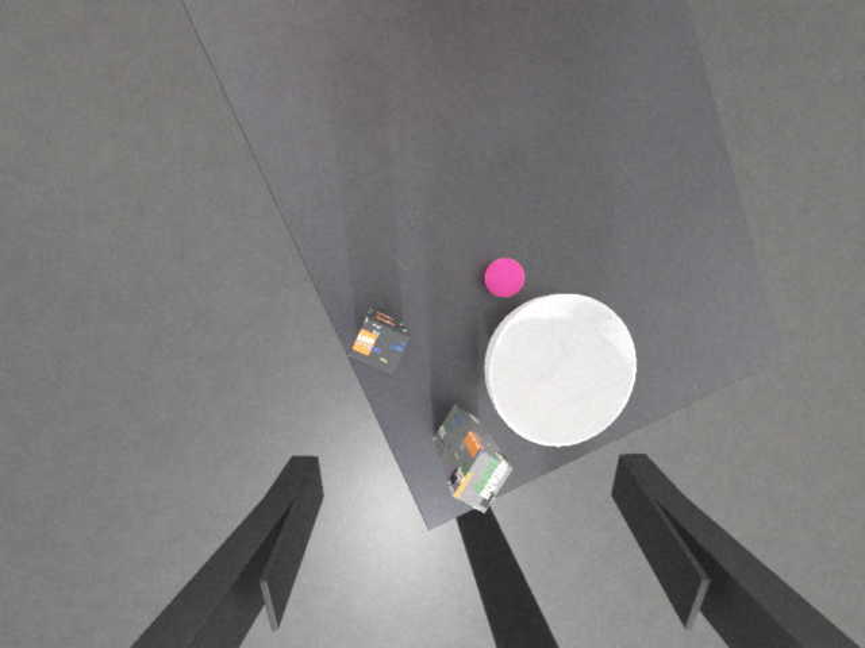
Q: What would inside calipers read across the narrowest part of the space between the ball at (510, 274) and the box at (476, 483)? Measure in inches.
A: 5
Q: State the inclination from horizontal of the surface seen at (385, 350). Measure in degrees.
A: 0
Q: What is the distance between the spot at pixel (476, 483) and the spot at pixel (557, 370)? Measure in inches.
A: 8
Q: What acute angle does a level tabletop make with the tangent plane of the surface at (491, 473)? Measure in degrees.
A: 0
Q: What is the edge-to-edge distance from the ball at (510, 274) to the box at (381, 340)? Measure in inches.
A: 4
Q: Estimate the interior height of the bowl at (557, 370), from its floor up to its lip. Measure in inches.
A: 3
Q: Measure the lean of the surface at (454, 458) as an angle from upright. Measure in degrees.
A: 0
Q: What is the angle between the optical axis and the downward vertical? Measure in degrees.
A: 10
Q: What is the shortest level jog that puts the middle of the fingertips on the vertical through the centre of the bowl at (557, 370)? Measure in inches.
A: 6
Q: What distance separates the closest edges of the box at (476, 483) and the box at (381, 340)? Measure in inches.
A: 4
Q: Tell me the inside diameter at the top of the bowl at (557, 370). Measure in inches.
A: 6
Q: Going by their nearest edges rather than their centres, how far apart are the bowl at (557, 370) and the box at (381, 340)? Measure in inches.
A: 3
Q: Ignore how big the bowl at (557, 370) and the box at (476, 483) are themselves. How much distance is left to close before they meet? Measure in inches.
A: 1
